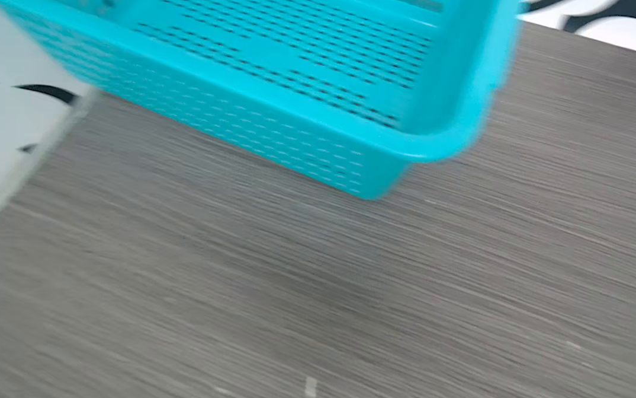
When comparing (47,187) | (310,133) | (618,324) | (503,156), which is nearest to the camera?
(310,133)

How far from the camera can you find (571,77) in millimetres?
374

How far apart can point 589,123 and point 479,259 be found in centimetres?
17.2

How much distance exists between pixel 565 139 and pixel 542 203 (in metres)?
0.071

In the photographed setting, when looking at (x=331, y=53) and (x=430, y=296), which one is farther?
(x=331, y=53)

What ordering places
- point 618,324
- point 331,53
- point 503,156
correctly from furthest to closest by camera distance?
point 331,53 → point 503,156 → point 618,324

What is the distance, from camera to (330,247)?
270 mm

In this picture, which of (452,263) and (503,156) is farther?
(503,156)

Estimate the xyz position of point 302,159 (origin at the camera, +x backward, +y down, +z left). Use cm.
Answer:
(-26.9, -2.4, 1.0)

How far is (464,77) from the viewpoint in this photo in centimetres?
22.7

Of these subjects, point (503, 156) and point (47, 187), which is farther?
point (503, 156)

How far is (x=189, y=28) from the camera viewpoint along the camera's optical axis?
381mm

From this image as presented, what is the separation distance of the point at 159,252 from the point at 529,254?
0.252 metres

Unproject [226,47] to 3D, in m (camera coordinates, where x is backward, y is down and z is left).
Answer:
(-0.369, -0.130, 0.084)

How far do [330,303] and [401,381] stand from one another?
5.9cm

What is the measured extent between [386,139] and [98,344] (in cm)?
19.9

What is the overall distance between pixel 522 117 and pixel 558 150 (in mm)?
40

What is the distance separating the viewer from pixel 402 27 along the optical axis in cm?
39.4

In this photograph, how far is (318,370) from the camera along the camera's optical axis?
0.750ft

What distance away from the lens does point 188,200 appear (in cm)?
28.5

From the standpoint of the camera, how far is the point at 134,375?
223 mm

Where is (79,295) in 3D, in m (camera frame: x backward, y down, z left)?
(-0.245, 0.057, 0.150)

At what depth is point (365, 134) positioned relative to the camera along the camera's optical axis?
0.185 metres
